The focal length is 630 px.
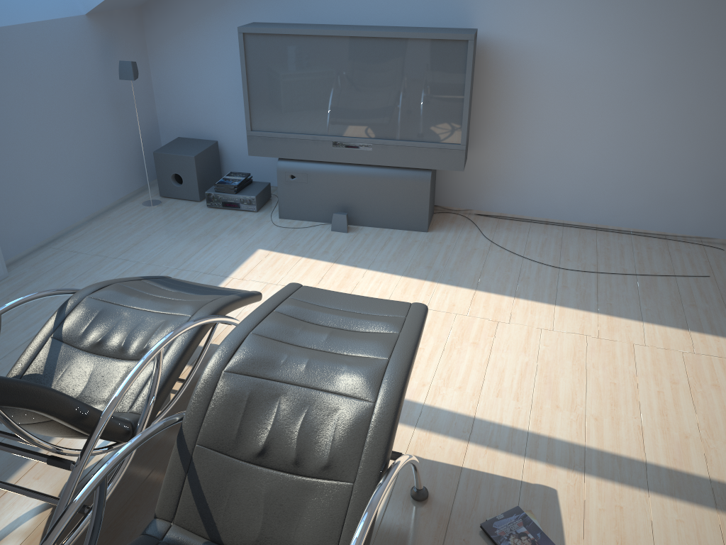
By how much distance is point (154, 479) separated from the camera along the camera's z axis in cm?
263

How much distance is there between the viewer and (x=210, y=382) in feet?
7.09

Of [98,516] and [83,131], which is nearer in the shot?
[98,516]

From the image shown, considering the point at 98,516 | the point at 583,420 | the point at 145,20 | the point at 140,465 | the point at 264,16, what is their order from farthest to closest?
the point at 145,20, the point at 264,16, the point at 583,420, the point at 140,465, the point at 98,516

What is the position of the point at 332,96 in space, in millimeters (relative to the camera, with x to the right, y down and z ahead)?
(-220, -1284, 4600)

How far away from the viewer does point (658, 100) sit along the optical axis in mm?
4386

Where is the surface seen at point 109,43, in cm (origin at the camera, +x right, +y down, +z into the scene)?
(-201, -181, 498)

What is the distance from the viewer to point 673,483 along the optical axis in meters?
2.61

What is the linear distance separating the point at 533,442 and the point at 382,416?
1130 mm

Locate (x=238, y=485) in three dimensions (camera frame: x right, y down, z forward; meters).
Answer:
(-0.40, 0.68, 2.01)

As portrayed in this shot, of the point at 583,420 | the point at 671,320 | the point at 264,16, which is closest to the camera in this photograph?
the point at 583,420

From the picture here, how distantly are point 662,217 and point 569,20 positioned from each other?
1611 mm

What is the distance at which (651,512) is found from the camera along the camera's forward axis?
2482 millimetres

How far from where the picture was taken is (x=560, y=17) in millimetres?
4345

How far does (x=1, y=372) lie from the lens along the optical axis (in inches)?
129

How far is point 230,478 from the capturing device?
2024 mm

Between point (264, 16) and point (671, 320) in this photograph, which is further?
point (264, 16)

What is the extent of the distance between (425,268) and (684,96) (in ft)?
7.01

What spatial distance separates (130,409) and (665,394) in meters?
2.50

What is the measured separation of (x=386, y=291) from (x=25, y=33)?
2968 mm

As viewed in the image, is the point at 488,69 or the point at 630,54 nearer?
the point at 630,54

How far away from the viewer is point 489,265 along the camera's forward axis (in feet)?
14.3

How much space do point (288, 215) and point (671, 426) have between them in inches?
125
